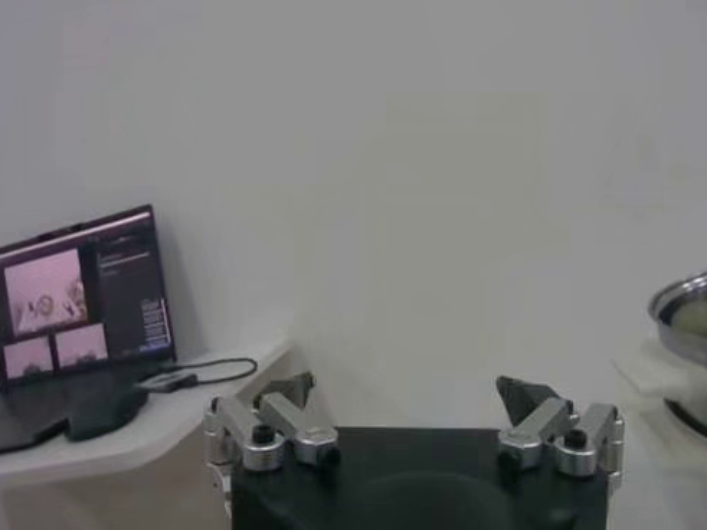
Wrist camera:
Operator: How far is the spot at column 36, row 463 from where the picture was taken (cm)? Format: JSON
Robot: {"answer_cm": 48.8}
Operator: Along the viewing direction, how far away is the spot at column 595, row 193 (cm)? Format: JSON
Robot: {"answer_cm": 63.0}
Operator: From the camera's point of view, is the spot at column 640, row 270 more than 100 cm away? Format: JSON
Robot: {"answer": false}
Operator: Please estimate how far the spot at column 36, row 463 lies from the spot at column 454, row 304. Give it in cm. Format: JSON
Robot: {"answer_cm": 52.6}
